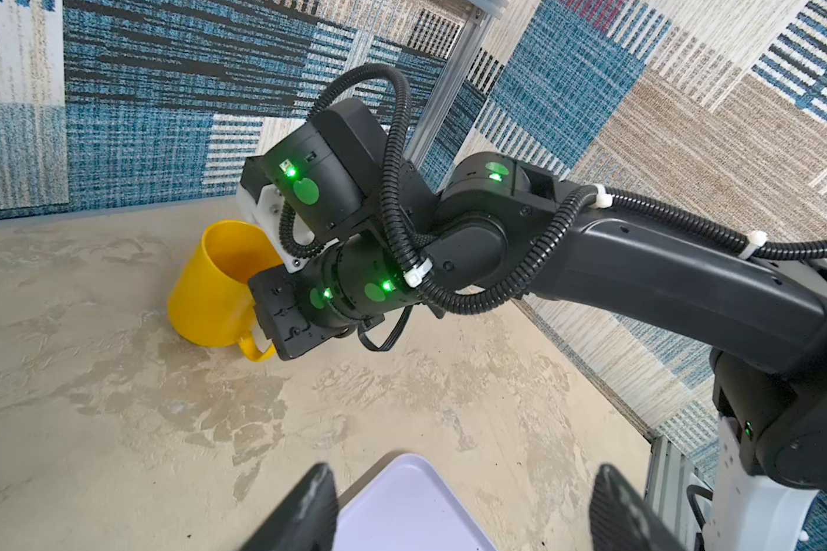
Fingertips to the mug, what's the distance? 344 mm
